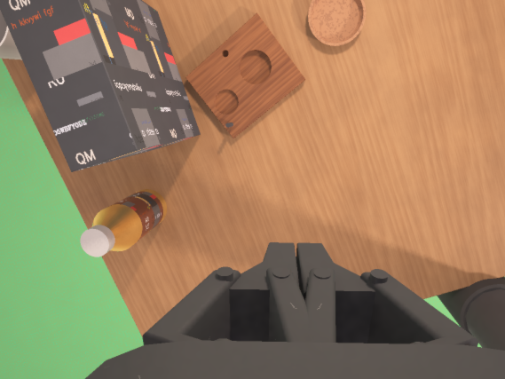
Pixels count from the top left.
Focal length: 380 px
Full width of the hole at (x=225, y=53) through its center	0.8 centimetres
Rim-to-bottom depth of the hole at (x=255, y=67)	0.8 centimetres
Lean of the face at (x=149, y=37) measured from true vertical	0°
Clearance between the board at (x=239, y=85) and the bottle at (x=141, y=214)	12.8 centimetres
